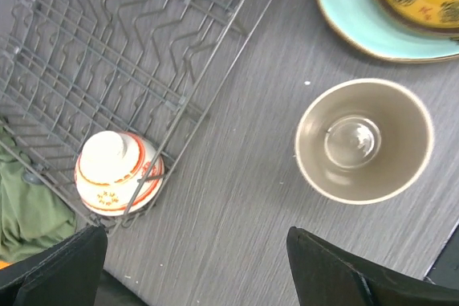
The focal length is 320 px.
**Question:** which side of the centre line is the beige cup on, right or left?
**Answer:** right

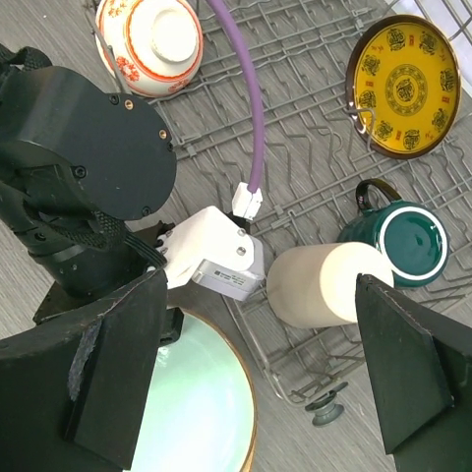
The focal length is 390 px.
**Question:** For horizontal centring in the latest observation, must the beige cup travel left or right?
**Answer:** left

